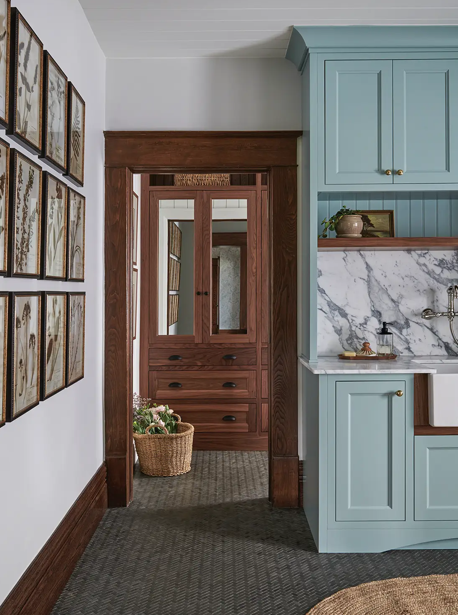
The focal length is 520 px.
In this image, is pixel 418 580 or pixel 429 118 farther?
pixel 429 118

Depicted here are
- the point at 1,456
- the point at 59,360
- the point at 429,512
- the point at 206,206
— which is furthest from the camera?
the point at 206,206

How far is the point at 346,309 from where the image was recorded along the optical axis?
10.5 ft

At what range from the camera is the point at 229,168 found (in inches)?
122

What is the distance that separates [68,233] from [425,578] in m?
2.15

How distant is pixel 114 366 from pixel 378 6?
2.37 metres

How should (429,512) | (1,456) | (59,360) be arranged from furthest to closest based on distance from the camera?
(429,512) → (59,360) → (1,456)

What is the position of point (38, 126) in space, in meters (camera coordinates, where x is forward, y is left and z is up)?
(1.86, 0.68, 0.65)

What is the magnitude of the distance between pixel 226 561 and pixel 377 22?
2.78m

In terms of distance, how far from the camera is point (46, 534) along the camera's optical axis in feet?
6.61

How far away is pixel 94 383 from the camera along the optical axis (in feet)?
9.46

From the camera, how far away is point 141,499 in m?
3.21

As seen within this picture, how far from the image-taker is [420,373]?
249 cm

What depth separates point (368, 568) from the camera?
2.36 metres

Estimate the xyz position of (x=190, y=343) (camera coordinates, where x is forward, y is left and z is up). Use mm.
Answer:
(4279, 320, -296)

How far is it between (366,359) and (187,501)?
4.52 feet

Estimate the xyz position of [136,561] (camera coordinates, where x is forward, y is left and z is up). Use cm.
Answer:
(243, 43, -118)

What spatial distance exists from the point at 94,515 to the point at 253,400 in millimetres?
1821

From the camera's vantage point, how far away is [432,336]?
10.5ft

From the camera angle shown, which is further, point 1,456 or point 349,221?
point 349,221

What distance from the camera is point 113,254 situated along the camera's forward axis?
3.09 m

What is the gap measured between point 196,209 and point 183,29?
162 cm

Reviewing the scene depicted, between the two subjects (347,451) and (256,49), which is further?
(256,49)
